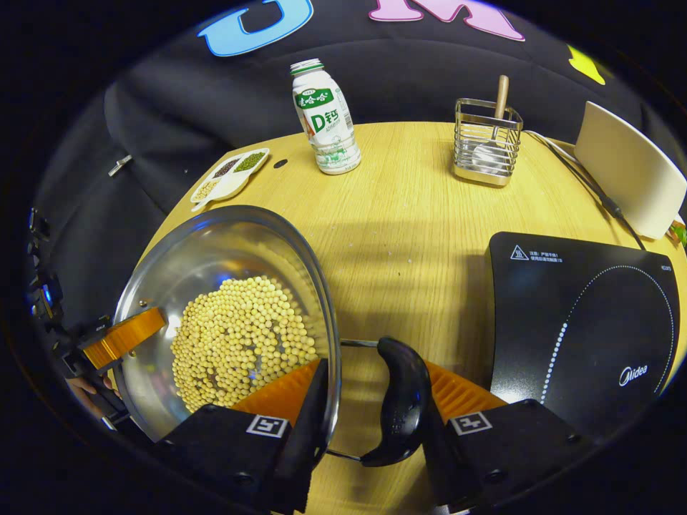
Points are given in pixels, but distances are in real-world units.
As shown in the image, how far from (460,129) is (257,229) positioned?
9.43 inches

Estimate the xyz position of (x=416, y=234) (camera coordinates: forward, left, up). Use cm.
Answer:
(21.1, -7.0, 2.5)

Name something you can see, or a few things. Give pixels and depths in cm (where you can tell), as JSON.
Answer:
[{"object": "induction cooktop", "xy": [587, 322]}, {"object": "wooden table", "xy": [393, 237], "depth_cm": 21.6}]

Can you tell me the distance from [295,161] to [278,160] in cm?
5.1

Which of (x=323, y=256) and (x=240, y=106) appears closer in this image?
(x=323, y=256)

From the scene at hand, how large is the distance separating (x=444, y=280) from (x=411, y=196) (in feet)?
0.406

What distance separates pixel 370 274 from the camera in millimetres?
198

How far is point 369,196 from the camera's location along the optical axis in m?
0.262

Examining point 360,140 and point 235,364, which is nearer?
point 235,364

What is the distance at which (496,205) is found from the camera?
0.207 m

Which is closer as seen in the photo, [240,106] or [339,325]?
[339,325]

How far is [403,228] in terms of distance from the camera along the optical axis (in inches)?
8.67

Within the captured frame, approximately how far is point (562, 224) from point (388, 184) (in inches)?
8.66

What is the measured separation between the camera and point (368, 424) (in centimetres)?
12.0

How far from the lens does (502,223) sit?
0.630 ft

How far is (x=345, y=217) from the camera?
0.250 meters

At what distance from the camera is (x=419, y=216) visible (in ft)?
0.736

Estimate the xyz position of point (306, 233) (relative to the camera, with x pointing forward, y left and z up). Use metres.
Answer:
(0.251, 0.041, 0.030)
